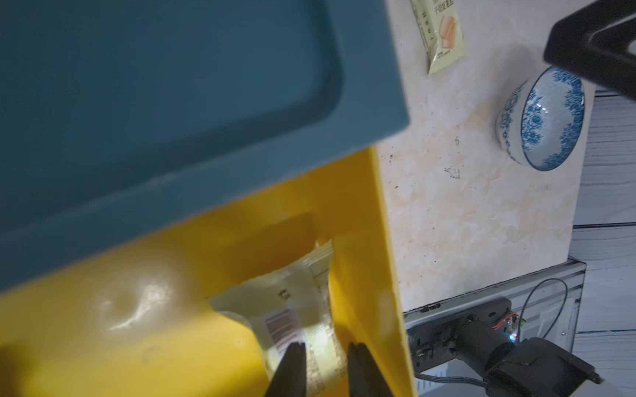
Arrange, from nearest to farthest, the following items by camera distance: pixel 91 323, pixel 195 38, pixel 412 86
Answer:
pixel 195 38, pixel 91 323, pixel 412 86

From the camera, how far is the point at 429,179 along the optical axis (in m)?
0.323

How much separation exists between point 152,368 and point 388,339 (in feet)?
0.338

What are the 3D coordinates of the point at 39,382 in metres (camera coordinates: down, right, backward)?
(0.065, -0.106, -0.091)

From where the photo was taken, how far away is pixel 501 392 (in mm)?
277

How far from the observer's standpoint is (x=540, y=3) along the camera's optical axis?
337 mm

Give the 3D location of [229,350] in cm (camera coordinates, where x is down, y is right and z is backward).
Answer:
(6.9, -4.3, -11.7)

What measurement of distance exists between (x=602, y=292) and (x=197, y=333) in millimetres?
682

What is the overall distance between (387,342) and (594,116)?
603mm

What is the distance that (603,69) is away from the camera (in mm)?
95

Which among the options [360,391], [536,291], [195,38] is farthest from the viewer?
[536,291]

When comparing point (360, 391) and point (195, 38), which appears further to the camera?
point (360, 391)

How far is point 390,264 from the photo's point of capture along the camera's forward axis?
69mm

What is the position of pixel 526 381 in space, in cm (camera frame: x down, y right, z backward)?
(18.9, 23.0, -26.0)

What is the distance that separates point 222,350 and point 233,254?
0.149ft

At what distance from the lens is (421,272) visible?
343 mm

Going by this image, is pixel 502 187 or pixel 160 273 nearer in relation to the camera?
pixel 160 273

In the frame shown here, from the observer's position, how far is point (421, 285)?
1.137 ft

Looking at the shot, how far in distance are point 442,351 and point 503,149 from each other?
281mm

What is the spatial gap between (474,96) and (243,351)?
37.3cm

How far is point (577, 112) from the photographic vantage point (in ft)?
1.055

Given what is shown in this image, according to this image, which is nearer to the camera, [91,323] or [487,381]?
[91,323]

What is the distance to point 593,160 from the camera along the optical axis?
0.443m
